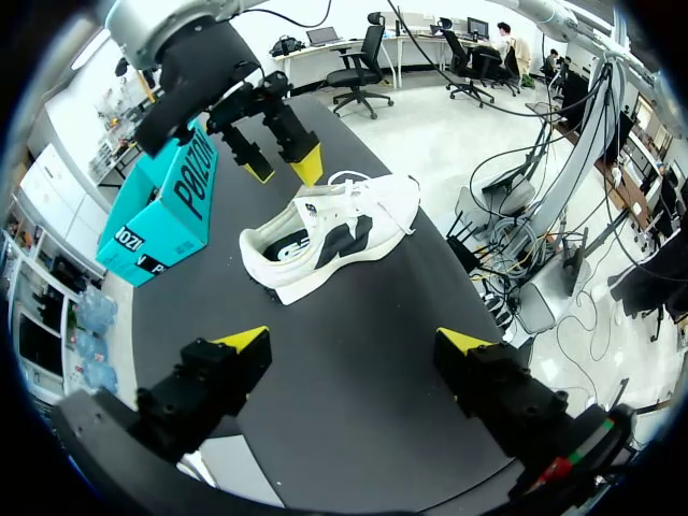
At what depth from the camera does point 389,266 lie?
0.336m

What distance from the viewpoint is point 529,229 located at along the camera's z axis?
75.8 cm

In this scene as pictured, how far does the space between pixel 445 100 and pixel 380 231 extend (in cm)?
275.2

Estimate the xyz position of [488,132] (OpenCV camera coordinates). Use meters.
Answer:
(1.374, -1.185, 1.694)

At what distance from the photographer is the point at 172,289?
368mm

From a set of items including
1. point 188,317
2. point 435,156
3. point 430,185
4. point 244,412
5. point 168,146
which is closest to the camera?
point 244,412

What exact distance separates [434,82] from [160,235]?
3640 millimetres

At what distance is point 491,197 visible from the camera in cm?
86.8

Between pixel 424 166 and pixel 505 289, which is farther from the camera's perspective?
pixel 424 166

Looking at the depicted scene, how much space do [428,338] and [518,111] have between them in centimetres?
341.8

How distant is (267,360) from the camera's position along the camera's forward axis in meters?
0.096

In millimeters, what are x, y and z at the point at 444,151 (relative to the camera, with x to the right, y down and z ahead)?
(766, -819, 1580)

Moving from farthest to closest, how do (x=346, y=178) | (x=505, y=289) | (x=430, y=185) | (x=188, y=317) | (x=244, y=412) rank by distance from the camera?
(x=430, y=185) > (x=505, y=289) > (x=346, y=178) > (x=188, y=317) > (x=244, y=412)

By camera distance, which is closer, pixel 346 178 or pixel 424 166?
pixel 346 178

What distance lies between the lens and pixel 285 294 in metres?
0.317

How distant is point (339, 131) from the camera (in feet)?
1.782

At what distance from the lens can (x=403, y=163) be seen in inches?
60.77

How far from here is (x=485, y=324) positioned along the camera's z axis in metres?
0.270

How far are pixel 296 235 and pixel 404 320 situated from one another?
0.645 feet

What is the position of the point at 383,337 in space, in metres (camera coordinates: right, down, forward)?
(0.045, 0.112, 0.286)

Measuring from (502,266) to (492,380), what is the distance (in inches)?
42.21

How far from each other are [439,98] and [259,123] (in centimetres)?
247.1

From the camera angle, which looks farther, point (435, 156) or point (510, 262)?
point (435, 156)
